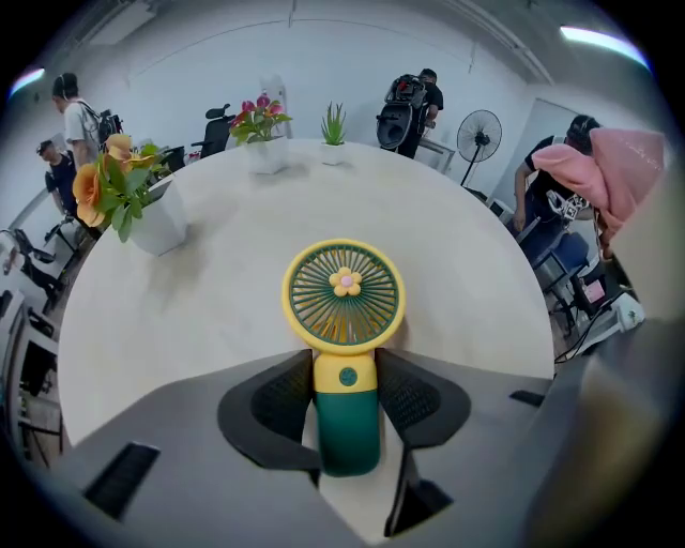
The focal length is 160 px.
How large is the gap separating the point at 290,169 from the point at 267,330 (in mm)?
334

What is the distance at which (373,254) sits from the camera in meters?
0.108

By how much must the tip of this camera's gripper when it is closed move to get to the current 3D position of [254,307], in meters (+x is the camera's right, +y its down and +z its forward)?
(-0.085, -0.022, 0.020)

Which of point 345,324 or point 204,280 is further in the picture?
point 204,280

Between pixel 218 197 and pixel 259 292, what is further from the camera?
pixel 218 197

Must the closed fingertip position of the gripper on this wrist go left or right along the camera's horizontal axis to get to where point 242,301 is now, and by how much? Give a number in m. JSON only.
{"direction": "left", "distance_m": 0.098}

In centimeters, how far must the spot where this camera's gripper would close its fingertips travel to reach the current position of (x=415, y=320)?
6.6

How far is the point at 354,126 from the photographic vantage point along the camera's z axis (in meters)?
1.887

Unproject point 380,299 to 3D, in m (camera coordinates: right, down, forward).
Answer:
(0.024, 0.017, 0.101)

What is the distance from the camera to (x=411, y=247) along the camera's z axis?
0.195m

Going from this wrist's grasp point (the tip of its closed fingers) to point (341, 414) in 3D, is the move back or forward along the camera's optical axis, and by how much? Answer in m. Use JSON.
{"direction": "back", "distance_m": 0.036}

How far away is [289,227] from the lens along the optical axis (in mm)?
195

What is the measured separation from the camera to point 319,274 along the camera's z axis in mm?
106

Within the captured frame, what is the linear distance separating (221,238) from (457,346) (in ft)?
0.942

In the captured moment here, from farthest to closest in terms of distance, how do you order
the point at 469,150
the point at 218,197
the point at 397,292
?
the point at 469,150 > the point at 218,197 > the point at 397,292

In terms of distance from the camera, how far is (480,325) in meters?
0.137

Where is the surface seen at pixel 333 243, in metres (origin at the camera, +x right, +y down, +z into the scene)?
(-0.006, -0.019, 0.110)

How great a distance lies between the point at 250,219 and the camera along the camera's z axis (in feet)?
0.650

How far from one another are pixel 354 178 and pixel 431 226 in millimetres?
184

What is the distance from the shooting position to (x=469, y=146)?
158.6cm

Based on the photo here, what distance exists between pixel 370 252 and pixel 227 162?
1.731 feet

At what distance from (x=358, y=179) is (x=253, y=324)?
0.316 metres

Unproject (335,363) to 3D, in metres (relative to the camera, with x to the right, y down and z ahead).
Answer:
(-0.004, 0.052, 0.085)

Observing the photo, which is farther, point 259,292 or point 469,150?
point 469,150

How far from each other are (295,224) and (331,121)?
26.2cm

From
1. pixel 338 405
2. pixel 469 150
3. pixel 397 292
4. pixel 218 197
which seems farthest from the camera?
pixel 469 150

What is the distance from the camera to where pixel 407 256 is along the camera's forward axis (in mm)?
185
